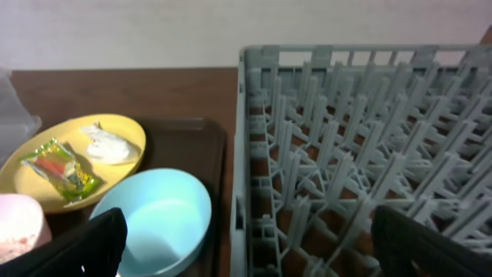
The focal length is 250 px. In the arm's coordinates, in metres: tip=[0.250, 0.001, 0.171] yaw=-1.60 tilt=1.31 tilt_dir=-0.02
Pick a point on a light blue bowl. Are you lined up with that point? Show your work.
Light blue bowl: at (161, 197)
Where the gripper would land, going straight down: below the picture
Error right in the picture ~ -0.103 m
Error up in the picture ~ 0.133 m
Picture right, in the arm's axes = (cos(yaw), sin(yaw)) = (cos(-1.60), sin(-1.60)) = (-0.029, -1.000)
Picture up, in the arm's axes = (-sin(yaw), cos(yaw)) = (1.000, -0.029)
Move = error right * picture right + error up * picture up = -0.103 * (-0.029, -1.000) + 0.133 * (1.000, -0.029) = (0.136, 0.099) m
New position = tip + move = (0.250, 0.001) + (0.136, 0.099) = (0.386, 0.100) m
Distance to move = sqrt(0.136**2 + 0.099**2) = 0.168 m
Lined up (within 0.02 m)? 0.168 >= 0.02, so no
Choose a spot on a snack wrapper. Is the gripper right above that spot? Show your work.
Snack wrapper: at (51, 161)
Where the gripper would land, going straight down: below the picture
Error right in the picture ~ -0.277 m
Error up in the picture ~ 0.196 m
Picture right, in the arm's axes = (cos(yaw), sin(yaw)) = (cos(-1.60), sin(-1.60)) = (-0.029, -1.000)
Picture up, in the arm's axes = (-sin(yaw), cos(yaw)) = (1.000, -0.029)
Move = error right * picture right + error up * picture up = -0.277 * (-0.029, -1.000) + 0.196 * (1.000, -0.029) = (0.204, 0.271) m
New position = tip + move = (0.250, 0.001) + (0.204, 0.271) = (0.454, 0.272) m
Distance to move = sqrt(0.204**2 + 0.271**2) = 0.339 m
Lined up (within 0.02 m)? 0.339 >= 0.02, so no
